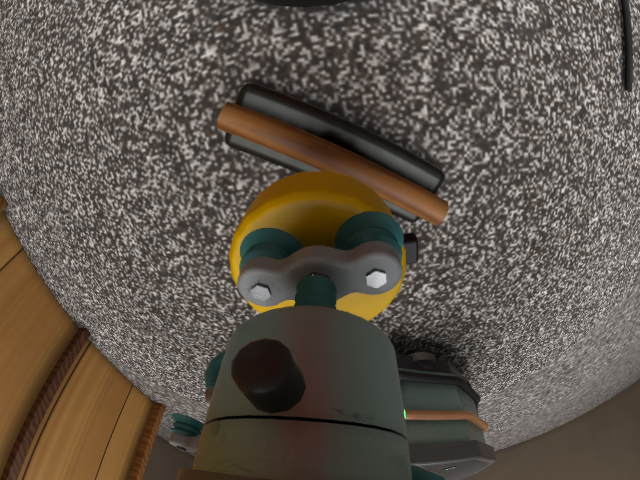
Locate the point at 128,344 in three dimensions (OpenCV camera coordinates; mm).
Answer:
(-520, 284, 600)

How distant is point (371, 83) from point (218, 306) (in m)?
0.434

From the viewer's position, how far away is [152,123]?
0.304 meters

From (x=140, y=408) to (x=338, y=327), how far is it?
1125 mm

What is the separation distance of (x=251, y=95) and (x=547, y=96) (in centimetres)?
38.0

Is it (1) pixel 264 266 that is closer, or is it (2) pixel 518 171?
(1) pixel 264 266

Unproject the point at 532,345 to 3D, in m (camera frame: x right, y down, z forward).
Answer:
(0.547, 0.271, 0.539)

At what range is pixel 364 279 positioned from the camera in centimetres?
11.0

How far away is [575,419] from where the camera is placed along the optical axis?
1.153 m

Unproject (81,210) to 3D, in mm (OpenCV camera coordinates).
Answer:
(-435, -54, 379)

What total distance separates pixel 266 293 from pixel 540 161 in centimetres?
41.1

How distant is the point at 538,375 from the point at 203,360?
1005 millimetres

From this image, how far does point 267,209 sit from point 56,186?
529 millimetres

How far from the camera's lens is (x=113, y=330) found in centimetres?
57.3

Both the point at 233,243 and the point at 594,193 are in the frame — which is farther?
the point at 594,193

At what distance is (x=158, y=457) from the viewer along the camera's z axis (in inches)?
43.90

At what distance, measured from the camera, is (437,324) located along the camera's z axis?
48.4 centimetres

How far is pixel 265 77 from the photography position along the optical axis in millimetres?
277

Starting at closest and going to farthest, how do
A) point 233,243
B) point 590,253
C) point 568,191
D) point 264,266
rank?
point 264,266, point 233,243, point 568,191, point 590,253

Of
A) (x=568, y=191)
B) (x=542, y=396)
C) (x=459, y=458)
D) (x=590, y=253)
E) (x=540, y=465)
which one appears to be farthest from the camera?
(x=540, y=465)

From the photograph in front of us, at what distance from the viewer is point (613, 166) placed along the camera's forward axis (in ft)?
0.930

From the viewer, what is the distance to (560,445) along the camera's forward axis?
106.2 cm
